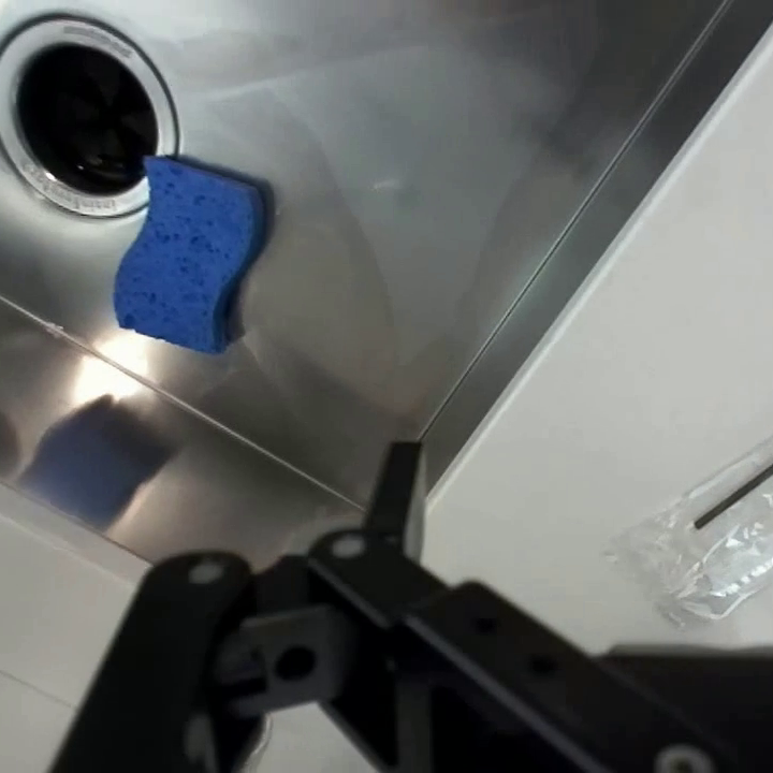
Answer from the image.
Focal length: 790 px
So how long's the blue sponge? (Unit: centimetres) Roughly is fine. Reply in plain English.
I'd guess 12 centimeters.
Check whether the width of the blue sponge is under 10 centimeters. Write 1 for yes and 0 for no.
1
